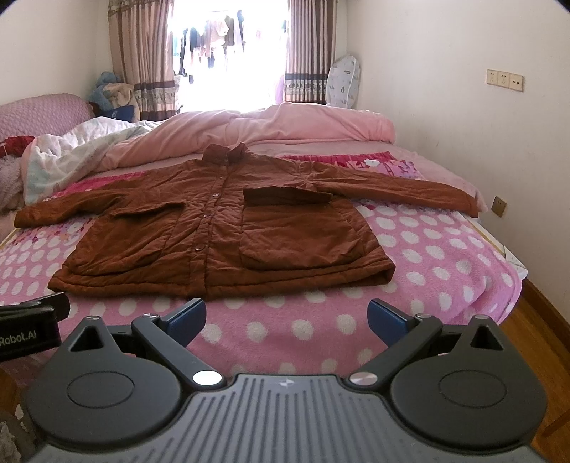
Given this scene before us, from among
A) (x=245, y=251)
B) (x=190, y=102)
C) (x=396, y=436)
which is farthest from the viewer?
(x=190, y=102)

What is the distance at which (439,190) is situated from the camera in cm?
59.9

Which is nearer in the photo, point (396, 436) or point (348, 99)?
point (396, 436)

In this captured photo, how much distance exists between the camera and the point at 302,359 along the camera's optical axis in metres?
0.280

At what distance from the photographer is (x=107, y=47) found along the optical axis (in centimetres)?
185.8

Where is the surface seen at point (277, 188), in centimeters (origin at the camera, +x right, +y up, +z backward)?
(-1.8, 10.2, -53.1)

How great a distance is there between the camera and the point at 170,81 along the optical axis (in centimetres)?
208.5

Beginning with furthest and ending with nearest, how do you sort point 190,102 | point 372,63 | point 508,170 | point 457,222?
1. point 190,102
2. point 372,63
3. point 508,170
4. point 457,222

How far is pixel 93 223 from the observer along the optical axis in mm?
519

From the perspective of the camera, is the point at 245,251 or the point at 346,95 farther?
the point at 346,95

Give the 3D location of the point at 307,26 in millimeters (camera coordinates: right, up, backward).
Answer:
(217, 2209, -2116)

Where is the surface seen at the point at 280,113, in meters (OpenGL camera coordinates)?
(-0.025, 0.586, -1.151)

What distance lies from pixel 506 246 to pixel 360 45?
7.502ft

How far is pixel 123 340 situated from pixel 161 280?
0.976 feet

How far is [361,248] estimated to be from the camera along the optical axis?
1.309 ft

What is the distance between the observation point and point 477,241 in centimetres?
45.1

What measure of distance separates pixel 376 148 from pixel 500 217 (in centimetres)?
78.4

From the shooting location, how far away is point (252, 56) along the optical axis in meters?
2.649

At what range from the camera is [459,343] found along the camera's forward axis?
6.4 centimetres

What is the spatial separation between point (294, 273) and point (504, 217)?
1305 mm

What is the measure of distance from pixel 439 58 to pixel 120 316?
1973 mm

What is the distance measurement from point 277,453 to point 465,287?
1.386 feet

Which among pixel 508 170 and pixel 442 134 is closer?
pixel 508 170
